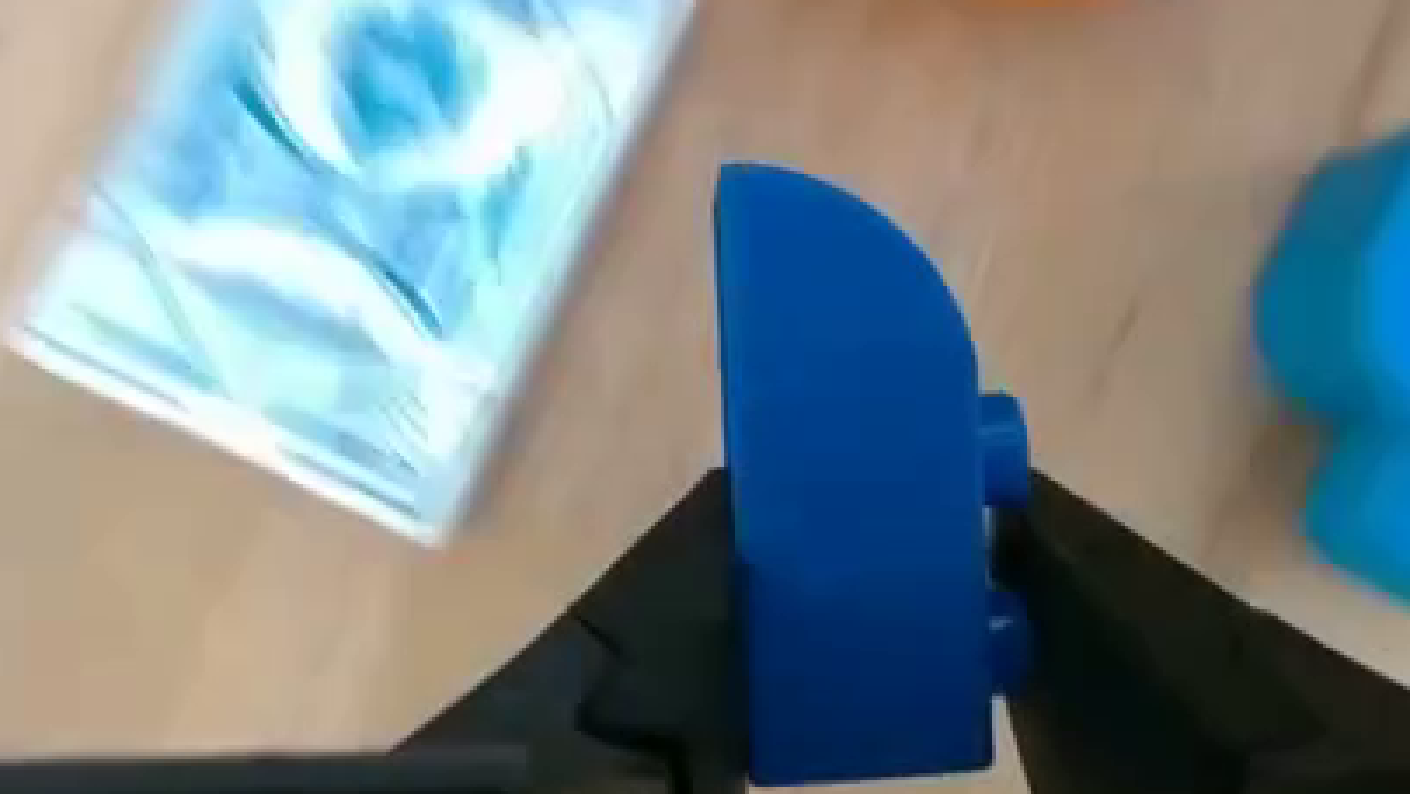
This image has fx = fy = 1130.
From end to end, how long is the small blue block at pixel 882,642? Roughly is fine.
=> 4 centimetres
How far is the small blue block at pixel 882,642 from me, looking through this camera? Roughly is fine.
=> 8 centimetres
